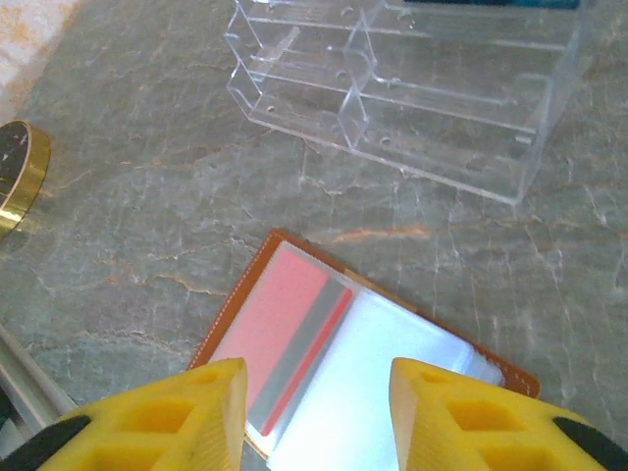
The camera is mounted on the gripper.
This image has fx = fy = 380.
Less than 180 mm between the lens and the spot at pixel column 187, row 328?
No.
The spot at pixel column 478, row 374 — depth? Roughly is fine.
159 mm.
the spot at pixel column 224, row 55 further than 200 mm from cam
Yes.
